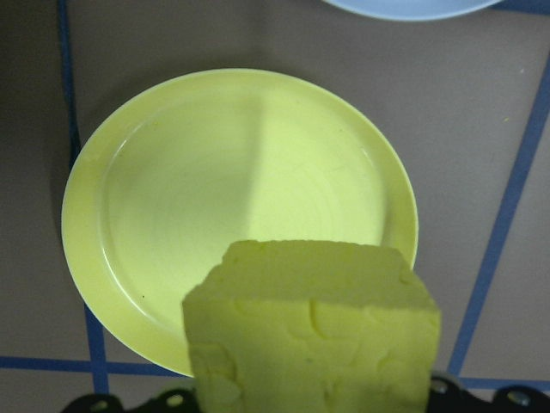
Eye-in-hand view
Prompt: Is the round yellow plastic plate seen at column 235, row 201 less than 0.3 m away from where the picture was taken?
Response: Yes

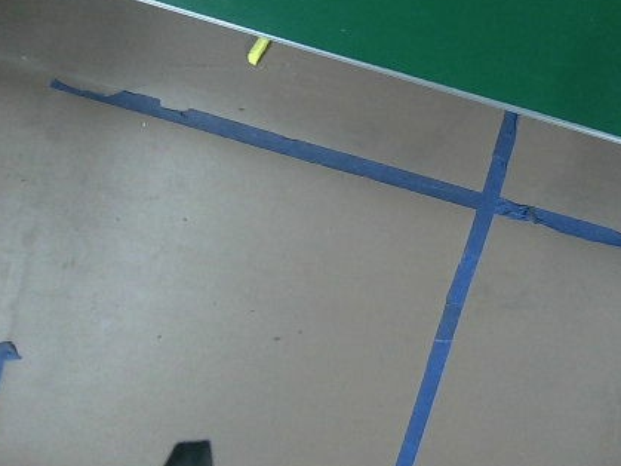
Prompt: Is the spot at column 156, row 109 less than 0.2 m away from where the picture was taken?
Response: No

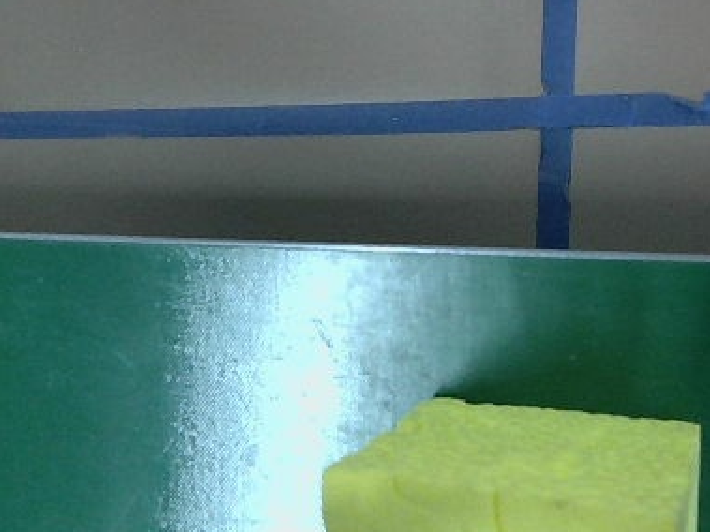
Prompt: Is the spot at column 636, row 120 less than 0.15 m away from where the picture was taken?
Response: No

